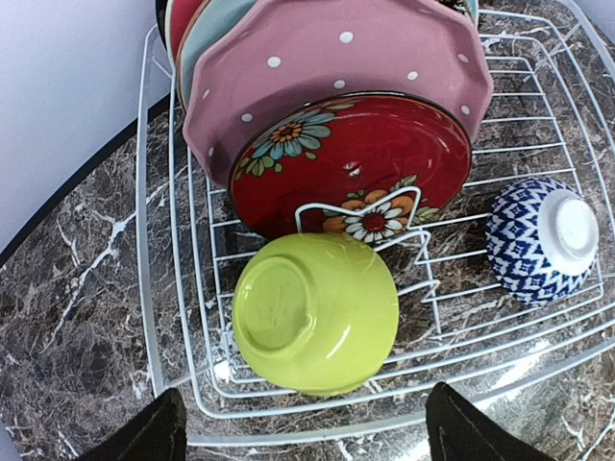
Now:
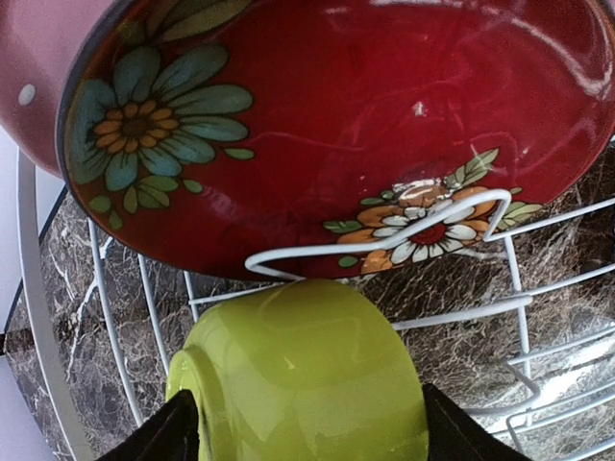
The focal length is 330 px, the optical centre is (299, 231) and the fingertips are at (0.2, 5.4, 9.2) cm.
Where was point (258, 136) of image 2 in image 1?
[322, 149]
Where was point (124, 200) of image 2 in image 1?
[250, 164]
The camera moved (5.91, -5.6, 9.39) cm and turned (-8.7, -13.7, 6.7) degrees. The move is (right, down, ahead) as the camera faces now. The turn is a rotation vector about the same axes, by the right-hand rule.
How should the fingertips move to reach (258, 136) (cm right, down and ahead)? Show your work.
Same point in image 1: (322, 149)
Lens distortion: small
Corrected for the turn = (322, 149) rotated by (8.7, 13.7, -6.7) degrees = (394, 81)
Parallax in x = 394 - 258 = 136 px
Pixels from centre = 394 - 299 = 95 px
Depth = (focal length · move right - pixels from centre · move ahead) / parallax = (330 · 5.91 - 95 · 9.39) / 136 = (1950.3 - 892.05) / 136 = 1058.25 / 136 = 7.8 cm
Right of the camera = (x - centre x) · depth / focal length = (258 - 299) · 7.8 / 330 = -1.0 cm
Down from the camera = (y - centre y) · depth / focal length = (136 - 231) · 7.8 / 330 = -2.2 cm
From the fingertips = (right, down, depth) - fingertips = (-1.0, -2.2, 7.8) - (0.2, 5.4, 9.2) = (-1.2, -7.6, -1.4) cm
Between the fingers? no
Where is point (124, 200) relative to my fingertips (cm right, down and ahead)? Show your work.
Same point in image 1: (250, 164)
Lens distortion: too large to triangulate
Estimated depth ≈ 8.5 cm
Right of the camera ≈ -5.0 cm
Down from the camera ≈ -0.9 cm
From the fingertips = (right, down, depth) - fingertips = (-5.0, -0.9, 8.5) - (0.2, 5.4, 9.2) = (-5.2, -6.3, -0.7) cm
Between the fingers? no
